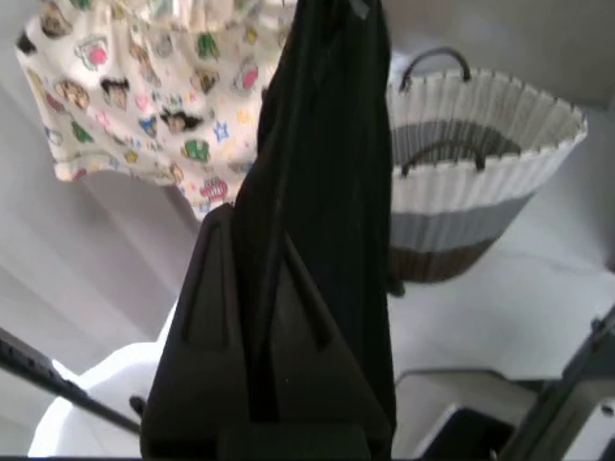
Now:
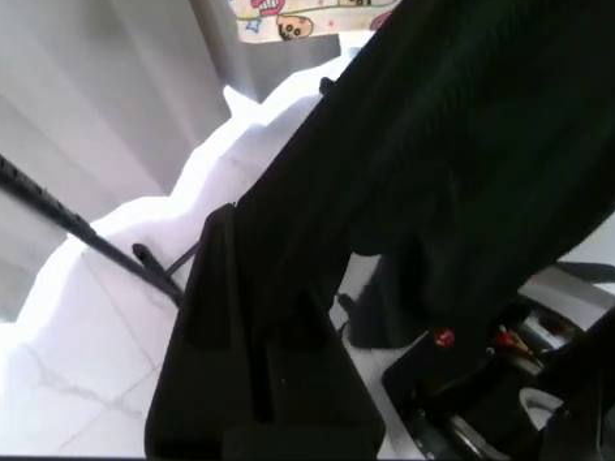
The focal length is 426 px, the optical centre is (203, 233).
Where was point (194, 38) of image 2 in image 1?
[168, 208]
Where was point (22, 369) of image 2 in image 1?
out of view
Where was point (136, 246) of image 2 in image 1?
[133, 400]
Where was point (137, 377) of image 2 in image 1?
out of view
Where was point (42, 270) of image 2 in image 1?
[39, 424]
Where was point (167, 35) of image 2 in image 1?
[143, 209]
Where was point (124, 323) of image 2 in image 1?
out of view
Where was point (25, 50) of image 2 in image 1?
[22, 236]
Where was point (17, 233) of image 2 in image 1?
[12, 394]
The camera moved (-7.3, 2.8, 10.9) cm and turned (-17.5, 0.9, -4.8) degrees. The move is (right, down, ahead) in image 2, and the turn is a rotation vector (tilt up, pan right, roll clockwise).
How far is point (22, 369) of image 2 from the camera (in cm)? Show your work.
Same point in image 1: out of view, so can't triangulate
Depth ≈ 119.3 cm
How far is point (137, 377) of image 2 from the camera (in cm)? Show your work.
Same point in image 1: out of view, so can't triangulate
Depth ≈ 113.8 cm
